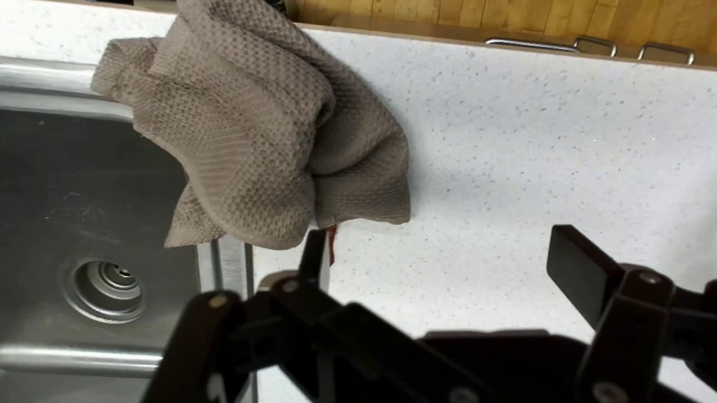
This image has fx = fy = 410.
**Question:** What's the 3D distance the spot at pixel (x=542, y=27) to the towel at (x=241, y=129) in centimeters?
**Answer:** 107 cm.

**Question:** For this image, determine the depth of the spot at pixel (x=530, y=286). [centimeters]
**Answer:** 40 cm.

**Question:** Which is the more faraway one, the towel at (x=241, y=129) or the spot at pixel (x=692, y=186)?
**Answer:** The spot at pixel (x=692, y=186).

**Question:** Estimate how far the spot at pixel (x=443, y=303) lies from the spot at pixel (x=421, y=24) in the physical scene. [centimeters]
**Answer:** 86 cm.

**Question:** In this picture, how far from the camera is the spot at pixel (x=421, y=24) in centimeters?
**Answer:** 106 cm.

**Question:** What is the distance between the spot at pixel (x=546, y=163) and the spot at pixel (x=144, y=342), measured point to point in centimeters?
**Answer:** 54 cm.

